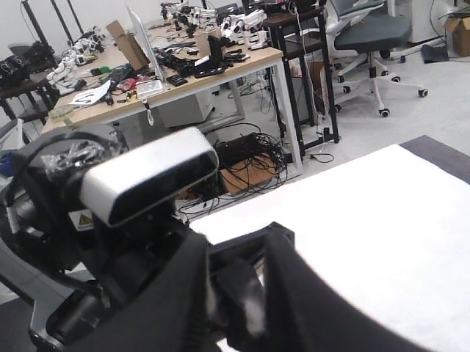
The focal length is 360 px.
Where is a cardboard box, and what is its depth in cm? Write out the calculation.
Position in the image: (126, 42)
Opposite edges: (120, 50), (135, 39)
Apparent size = sqrt((135 - 120)^2 + (50 - 39)^2) = 19 px
Actual size: about 11.4 cm
Depth = focal length * actual size / apparent size = 360 * 11.4 / 19 = 216.0 cm
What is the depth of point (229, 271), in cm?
20.3
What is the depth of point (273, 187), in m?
2.044
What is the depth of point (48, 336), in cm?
39.3
